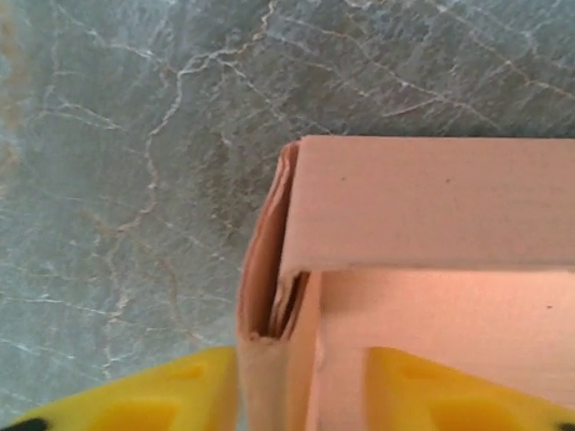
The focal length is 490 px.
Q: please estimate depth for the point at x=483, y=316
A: Close to 10.4 cm.
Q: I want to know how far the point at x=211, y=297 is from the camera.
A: Close to 11.1 cm.
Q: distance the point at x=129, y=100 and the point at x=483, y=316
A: About 8.3 cm.
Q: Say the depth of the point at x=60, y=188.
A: Approximately 9.7 cm.
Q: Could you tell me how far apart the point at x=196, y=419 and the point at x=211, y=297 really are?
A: Roughly 4.5 cm in a straight line.
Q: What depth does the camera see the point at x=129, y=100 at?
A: It's about 8.4 cm away.
